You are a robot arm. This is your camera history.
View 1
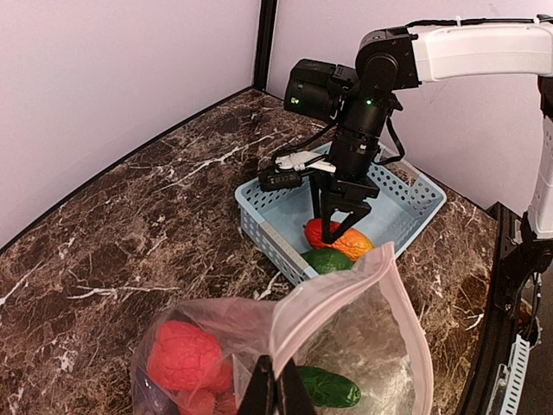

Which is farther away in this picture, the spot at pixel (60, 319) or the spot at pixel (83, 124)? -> The spot at pixel (83, 124) is farther.
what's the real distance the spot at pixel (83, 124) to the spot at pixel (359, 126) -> Roughly 0.452 m in a straight line.
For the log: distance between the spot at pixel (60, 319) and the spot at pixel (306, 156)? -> Somewhere around 0.406 m.
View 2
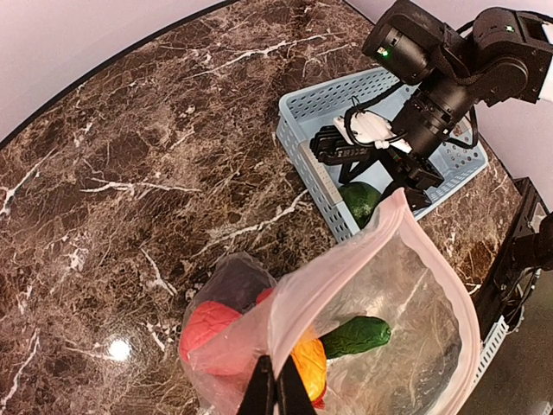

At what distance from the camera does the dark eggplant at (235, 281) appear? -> It's roughly 0.344 m from the lens.
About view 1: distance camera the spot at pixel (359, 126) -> 0.328 m, roughly.
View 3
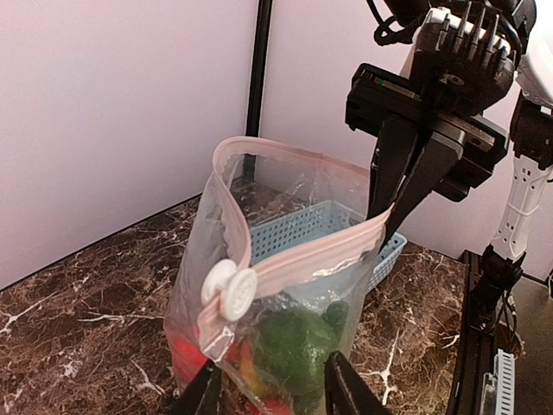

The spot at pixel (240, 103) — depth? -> Roughly 0.868 m from the viewpoint.
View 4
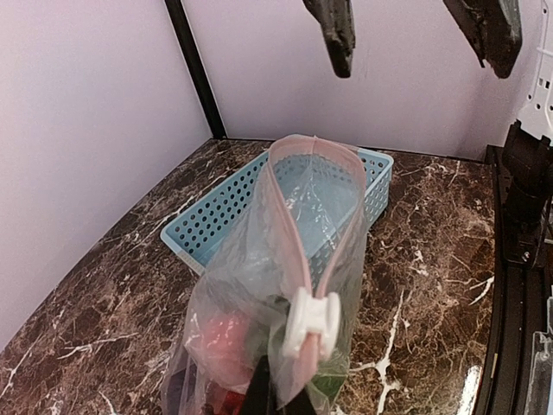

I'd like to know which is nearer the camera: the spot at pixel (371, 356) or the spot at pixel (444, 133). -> The spot at pixel (371, 356) is closer to the camera.
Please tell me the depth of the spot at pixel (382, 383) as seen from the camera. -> I'd say 0.254 m.
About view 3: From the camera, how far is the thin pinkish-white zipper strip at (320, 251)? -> Its depth is about 0.113 m.
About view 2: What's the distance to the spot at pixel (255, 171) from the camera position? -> 0.398 m from the camera.
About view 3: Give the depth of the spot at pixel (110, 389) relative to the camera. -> About 0.299 m from the camera.
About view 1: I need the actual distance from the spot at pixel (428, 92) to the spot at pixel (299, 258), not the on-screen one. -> I'd say 0.503 m.
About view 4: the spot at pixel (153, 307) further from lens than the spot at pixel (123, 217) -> no
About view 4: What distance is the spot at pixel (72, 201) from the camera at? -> 0.537 m.
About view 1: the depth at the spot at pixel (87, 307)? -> Roughly 0.340 m from the viewpoint.
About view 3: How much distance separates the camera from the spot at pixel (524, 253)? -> I'd say 0.401 m.
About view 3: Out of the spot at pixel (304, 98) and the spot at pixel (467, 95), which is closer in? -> The spot at pixel (467, 95).
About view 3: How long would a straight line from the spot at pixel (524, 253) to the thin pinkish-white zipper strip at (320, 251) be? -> Around 0.538 m.
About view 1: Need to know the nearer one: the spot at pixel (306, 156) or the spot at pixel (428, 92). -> I'd say the spot at pixel (306, 156).
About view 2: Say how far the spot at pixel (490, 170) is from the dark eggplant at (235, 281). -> Roughly 0.544 m in a straight line.
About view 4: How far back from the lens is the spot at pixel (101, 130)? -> Around 0.571 m.
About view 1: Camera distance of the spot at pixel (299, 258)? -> Somewhere near 0.336 m.
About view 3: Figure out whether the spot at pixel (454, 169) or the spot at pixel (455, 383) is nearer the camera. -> The nearer one is the spot at pixel (454, 169).
